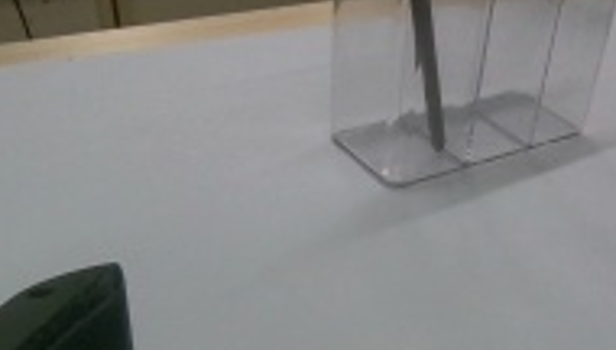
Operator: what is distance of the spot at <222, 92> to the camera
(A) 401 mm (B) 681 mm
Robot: (A)
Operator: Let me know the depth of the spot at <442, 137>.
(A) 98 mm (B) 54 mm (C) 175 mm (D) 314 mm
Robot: (D)
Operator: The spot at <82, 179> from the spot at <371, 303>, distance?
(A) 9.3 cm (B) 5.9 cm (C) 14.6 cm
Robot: (C)
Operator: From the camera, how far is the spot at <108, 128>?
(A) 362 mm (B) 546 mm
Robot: (A)
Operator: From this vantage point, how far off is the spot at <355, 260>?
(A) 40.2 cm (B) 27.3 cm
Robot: (B)
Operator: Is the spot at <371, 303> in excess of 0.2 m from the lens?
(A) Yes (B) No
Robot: (A)
